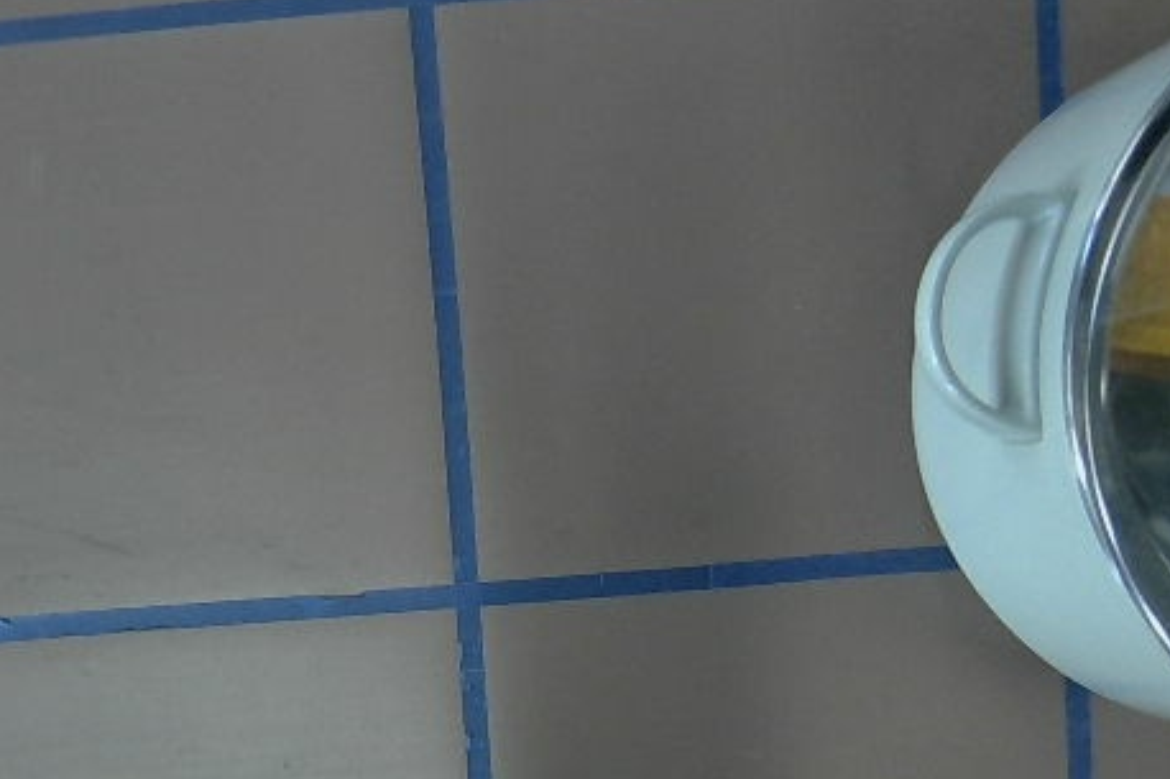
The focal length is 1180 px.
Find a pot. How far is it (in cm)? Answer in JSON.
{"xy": [1005, 455], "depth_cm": 36.6}
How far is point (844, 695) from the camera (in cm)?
47.2
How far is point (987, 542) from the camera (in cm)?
39.1
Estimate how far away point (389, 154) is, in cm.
46.6
